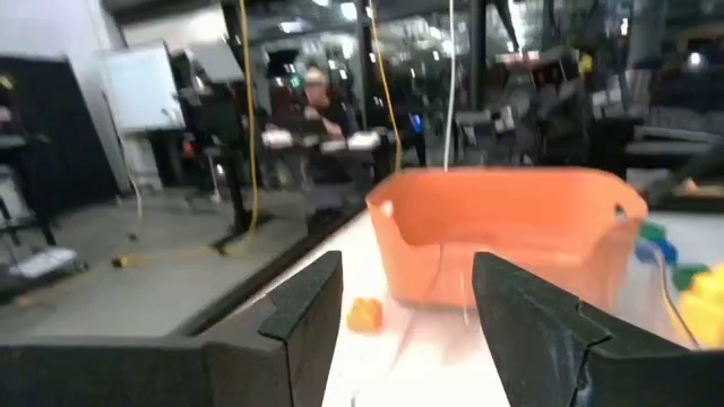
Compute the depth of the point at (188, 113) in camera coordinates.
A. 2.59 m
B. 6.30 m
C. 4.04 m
A
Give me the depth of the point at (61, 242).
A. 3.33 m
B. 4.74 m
A
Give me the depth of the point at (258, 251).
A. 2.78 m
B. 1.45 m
A
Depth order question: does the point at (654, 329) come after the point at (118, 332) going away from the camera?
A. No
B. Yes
A
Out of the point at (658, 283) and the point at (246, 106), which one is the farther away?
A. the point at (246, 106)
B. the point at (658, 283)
A
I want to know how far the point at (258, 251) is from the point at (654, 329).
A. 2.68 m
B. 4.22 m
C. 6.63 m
A
